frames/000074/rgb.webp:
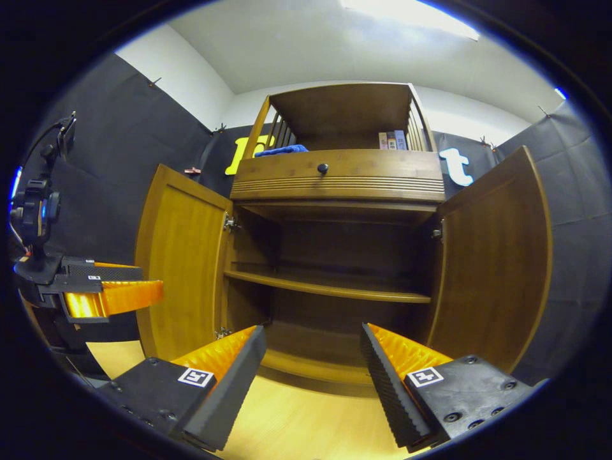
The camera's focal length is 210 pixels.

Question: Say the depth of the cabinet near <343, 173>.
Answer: 468 millimeters

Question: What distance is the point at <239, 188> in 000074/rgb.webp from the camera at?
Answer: 561 millimeters

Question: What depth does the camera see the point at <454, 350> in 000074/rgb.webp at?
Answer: 200 millimeters

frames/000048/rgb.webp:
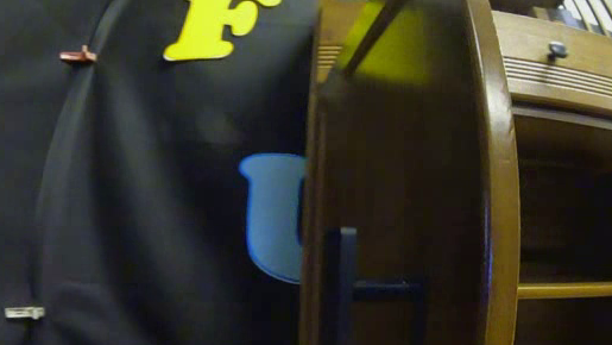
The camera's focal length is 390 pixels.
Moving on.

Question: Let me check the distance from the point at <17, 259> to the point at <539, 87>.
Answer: 968 millimeters

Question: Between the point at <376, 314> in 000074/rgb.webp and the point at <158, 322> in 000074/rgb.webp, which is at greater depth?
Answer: The point at <376, 314> in 000074/rgb.webp

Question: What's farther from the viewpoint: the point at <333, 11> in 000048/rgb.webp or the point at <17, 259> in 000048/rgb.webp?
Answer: The point at <17, 259> in 000048/rgb.webp

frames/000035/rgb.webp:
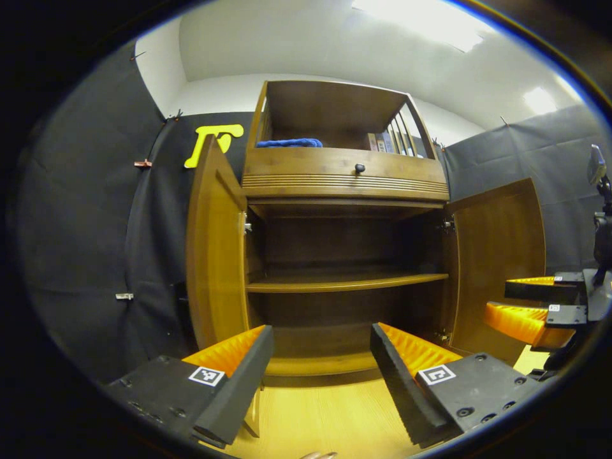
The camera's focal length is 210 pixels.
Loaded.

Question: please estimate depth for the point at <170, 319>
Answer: 716 millimeters

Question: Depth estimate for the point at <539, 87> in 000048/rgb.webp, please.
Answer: 367 millimeters

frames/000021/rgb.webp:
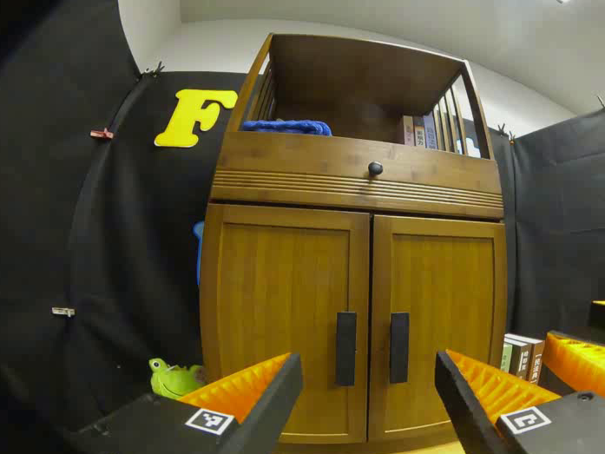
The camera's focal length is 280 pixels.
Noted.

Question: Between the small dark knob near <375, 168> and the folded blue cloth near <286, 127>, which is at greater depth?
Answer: The folded blue cloth

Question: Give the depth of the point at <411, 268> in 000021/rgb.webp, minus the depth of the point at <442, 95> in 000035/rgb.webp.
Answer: -1179 millimeters

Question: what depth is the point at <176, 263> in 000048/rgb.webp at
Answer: 766 millimeters

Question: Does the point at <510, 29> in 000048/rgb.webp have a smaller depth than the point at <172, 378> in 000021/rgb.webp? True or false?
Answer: True

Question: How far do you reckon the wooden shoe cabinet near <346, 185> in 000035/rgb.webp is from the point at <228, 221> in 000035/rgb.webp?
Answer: 296 millimeters

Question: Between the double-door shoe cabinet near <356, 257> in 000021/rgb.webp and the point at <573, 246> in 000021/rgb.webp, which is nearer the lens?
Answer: The double-door shoe cabinet near <356, 257> in 000021/rgb.webp

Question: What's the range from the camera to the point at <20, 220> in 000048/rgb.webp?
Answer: 659 millimeters

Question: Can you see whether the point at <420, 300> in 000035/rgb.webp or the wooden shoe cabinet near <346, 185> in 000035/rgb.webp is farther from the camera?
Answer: The point at <420, 300> in 000035/rgb.webp

